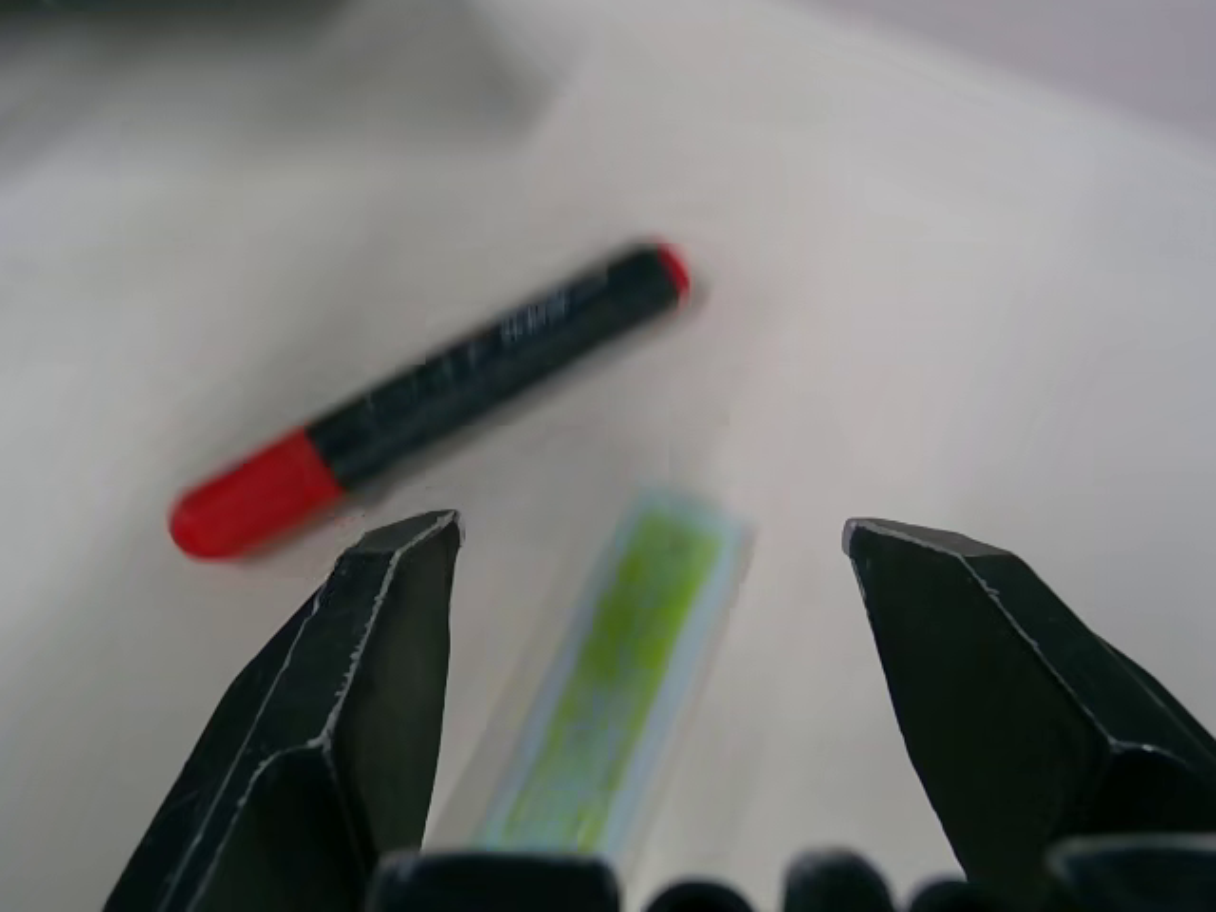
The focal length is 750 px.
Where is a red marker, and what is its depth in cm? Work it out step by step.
Pixel: (323, 460)
Edges: (179, 544), (677, 258)
Size in pixels = sqrt((677 - 179)^2 + (544 - 258)^2) = 574 px
Physical size ≈ 13.1 cm
Distance from the camera = focal length * physical size / size in pixels = 750 * 13.1 / 574 = 17.1 cm
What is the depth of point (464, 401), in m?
0.170
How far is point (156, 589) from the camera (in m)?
0.160
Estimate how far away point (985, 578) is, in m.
0.074
